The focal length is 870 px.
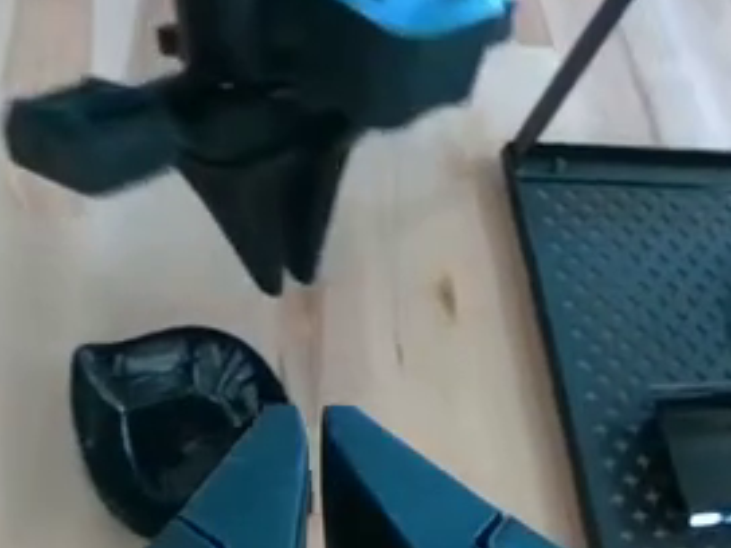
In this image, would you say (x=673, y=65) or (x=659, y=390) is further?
(x=673, y=65)

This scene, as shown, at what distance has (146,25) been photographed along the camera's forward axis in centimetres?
46.3

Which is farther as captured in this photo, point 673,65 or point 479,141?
point 673,65

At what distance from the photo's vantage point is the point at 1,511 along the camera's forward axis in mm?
325

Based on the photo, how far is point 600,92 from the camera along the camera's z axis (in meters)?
0.522

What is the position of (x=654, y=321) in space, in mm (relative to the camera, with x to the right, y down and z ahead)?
(139, 24, 449)

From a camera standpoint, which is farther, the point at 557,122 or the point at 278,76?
the point at 557,122

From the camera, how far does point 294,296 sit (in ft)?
1.332

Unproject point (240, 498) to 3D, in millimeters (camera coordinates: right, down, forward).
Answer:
(-11, 20, 78)

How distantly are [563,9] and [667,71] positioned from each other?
2.80 inches

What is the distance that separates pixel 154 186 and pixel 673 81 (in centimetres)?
31.4

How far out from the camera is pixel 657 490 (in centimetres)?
40.3

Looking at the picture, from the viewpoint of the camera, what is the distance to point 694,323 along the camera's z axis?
45.5 cm

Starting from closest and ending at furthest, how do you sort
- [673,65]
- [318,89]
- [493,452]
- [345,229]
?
[318,89] < [493,452] < [345,229] < [673,65]

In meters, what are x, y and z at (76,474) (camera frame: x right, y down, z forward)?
(-0.117, 0.081, 0.340)

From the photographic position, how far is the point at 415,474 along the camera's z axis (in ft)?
0.279

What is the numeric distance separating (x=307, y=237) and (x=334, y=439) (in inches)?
9.90

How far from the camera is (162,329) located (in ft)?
1.249

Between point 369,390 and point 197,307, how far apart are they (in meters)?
0.086

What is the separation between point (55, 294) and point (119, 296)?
1.12 inches

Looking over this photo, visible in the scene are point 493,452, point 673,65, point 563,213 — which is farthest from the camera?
point 673,65

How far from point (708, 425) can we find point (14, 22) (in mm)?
395

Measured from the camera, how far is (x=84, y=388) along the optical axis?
331 millimetres
